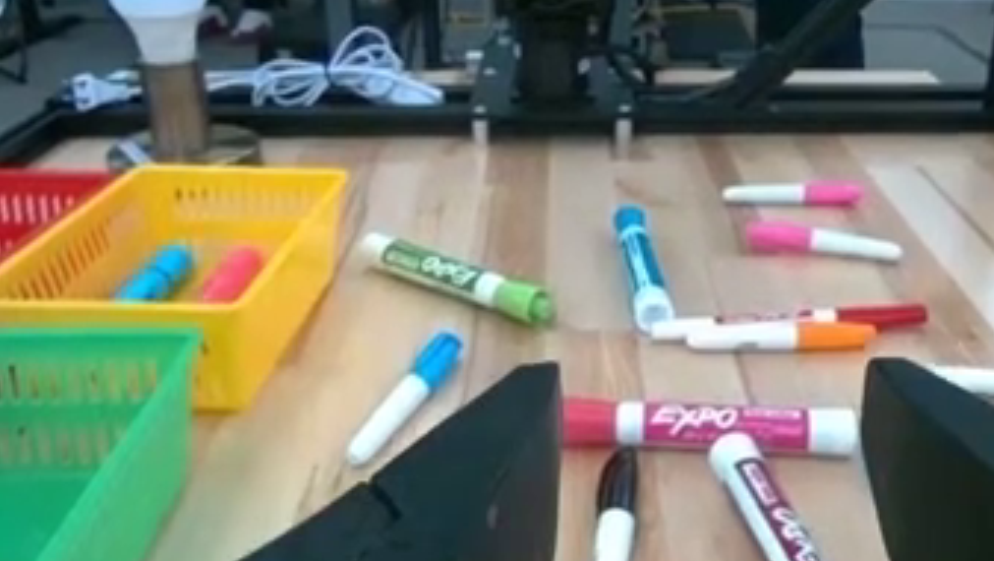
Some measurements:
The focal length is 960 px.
- If the photo is cropped starting at the upper edge, would the blue marker near 435,364 be removed before the green marker near 429,267?
- no
- If horizontal pixel positions are counted from the image's left edge, is the blue marker near 435,364's value larger or smaller than the gripper's?
- smaller
- Taking min over x of the image's centre point and the pink marker near 665,423, which would be picked, the object or the centre?
- the centre
- Could the gripper sweep through the whole right half of the photo and hit the pink marker near 665,423?
- yes
- Scrolling through this picture from its lower end, which of the blue marker near 435,364 or the green marker near 429,267 do you come across first?
- the blue marker
